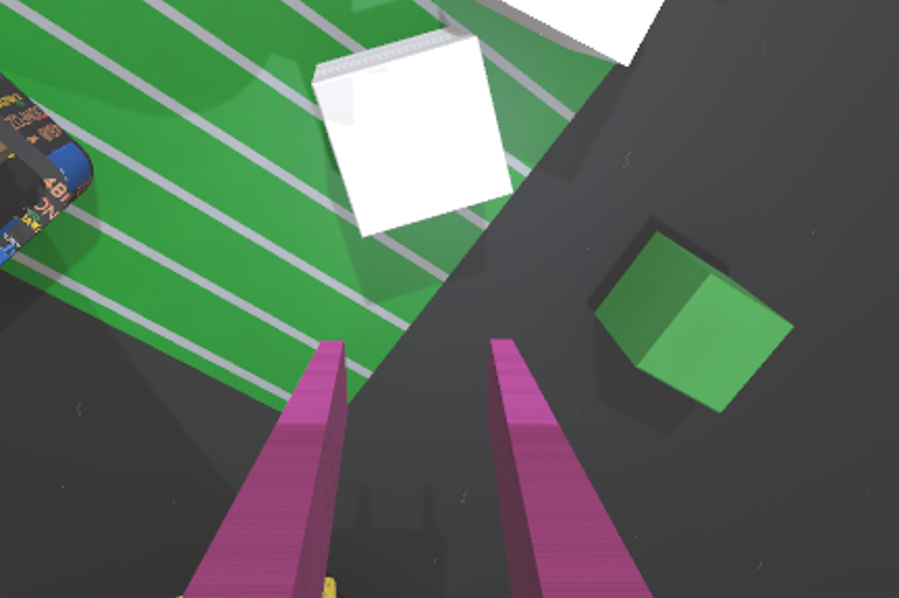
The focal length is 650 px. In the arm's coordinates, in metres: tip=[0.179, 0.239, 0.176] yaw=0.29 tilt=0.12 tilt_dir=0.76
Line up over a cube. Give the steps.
Cube: pixel (414, 129)
Where the gripper would land: (379, 179)
Gap right in the picture ≈ 0.009 m
Gap up in the picture ≈ 0.014 m
Picture right, in the arm's axes = (cos(yaw), sin(yaw)) = (cos(0.29), sin(0.29)) = (0.958, 0.286)
Picture up, in the arm's axes = (-sin(yaw), cos(yaw)) = (-0.286, 0.958)
Move = gap right × picture right + gap up × picture up = 0.009 × (0.958, 0.286) + 0.014 × (-0.286, 0.958) = (0.005, 0.016) m
Goal = tip + move = (0.179, 0.239) + (0.005, 0.016) = (0.184, 0.255) m
Length of the move = √(0.005² + 0.016²) = 0.017 m
Lined up before the move (within 0.02 m)? 0.017 < 0.02, so yes
